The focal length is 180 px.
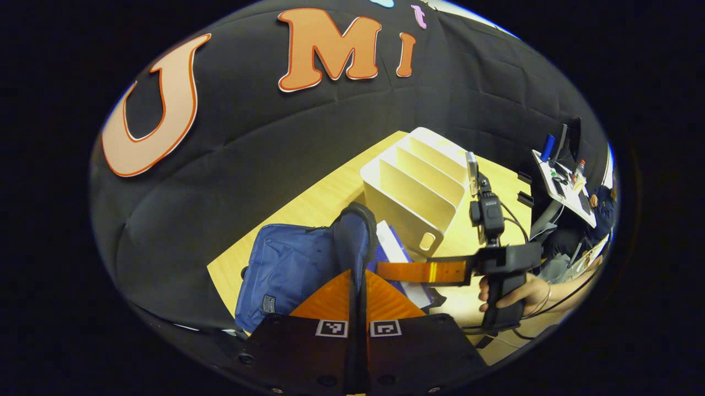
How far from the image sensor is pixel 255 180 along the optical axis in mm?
401

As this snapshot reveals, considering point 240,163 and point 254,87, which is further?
point 240,163

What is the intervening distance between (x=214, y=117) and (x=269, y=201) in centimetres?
31.5

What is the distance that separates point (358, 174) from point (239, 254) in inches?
19.79

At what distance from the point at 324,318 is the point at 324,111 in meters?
0.511

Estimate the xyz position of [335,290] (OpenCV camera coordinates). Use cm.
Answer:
(-1.0, 7.1, 10.6)

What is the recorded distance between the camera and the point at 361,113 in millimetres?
554

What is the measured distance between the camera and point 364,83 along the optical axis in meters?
0.451

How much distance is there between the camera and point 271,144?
37.8cm

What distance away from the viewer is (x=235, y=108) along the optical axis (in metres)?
0.248

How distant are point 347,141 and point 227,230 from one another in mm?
515

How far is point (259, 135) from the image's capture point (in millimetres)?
335

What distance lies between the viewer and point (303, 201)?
22.03 inches

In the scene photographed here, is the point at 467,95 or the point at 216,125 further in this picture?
the point at 467,95

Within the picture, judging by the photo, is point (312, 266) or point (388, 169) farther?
point (388, 169)

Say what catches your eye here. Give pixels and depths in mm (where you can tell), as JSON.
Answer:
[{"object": "cluttered desk", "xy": [567, 181]}, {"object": "blue schoolbag", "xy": [292, 263], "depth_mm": 309}, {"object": "wooden table", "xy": [308, 206], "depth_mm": 544}, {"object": "cream bookshelf", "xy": [418, 187], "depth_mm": 387}, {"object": "held book", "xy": [394, 247]}]

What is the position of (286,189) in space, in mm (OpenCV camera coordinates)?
(-198, -37, 512)

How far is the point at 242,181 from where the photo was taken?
14.64 inches
